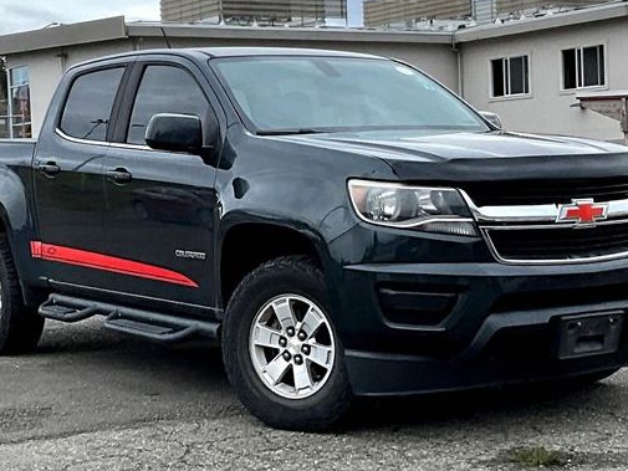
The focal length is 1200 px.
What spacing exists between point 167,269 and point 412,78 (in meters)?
2.01

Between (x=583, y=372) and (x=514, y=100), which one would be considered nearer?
(x=583, y=372)

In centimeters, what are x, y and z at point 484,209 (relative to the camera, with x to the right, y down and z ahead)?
(75, -11, 526)

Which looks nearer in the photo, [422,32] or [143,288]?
[143,288]

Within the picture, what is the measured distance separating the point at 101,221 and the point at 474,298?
2600 millimetres

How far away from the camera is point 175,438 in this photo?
224 inches

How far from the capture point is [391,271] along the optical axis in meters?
5.23

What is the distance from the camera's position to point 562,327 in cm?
534

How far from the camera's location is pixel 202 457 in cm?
529

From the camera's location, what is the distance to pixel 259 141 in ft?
19.5

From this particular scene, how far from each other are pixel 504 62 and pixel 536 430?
24454 millimetres

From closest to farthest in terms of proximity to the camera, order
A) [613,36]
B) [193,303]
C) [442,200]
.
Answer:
[442,200], [193,303], [613,36]

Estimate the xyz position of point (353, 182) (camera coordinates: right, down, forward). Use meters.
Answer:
(0.18, -0.24, 5.36)

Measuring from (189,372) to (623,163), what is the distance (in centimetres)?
312

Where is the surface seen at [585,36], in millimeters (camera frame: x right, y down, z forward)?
(6148, -4512, 27241)

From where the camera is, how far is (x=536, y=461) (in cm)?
506

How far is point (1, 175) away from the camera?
7981 millimetres

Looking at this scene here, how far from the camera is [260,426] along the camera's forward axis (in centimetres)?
585

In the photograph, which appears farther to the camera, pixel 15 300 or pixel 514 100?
pixel 514 100

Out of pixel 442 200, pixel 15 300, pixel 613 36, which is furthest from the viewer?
pixel 613 36

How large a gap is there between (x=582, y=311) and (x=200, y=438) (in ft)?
6.14

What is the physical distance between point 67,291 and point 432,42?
23.5 m

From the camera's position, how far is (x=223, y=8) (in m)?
29.0
